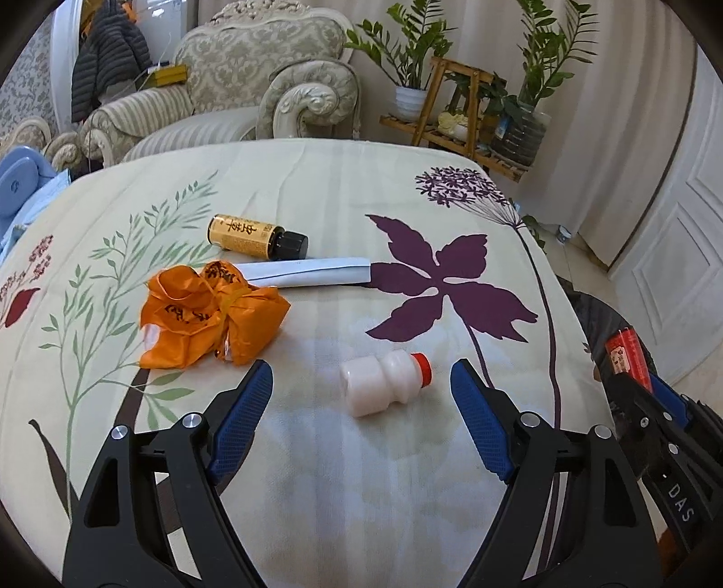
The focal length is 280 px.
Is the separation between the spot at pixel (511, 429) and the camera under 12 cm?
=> yes
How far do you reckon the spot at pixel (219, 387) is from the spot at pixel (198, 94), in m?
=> around 1.701 m
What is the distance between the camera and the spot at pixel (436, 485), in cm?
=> around 10.0 cm
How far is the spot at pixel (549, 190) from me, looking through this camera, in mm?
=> around 1216 mm
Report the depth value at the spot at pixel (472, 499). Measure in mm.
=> around 94 mm
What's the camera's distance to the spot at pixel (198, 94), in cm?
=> around 105.4 cm
